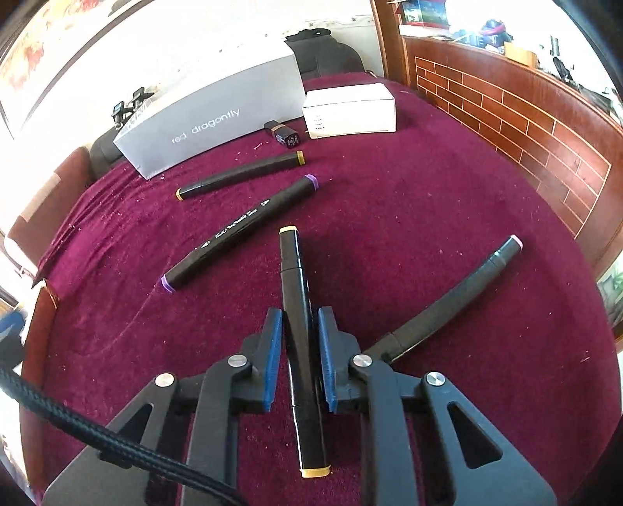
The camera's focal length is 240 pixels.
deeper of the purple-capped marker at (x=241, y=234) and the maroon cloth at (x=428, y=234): the purple-capped marker
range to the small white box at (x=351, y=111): 216 mm
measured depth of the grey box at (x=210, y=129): 279 mm
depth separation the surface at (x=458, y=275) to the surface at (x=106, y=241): 137 mm
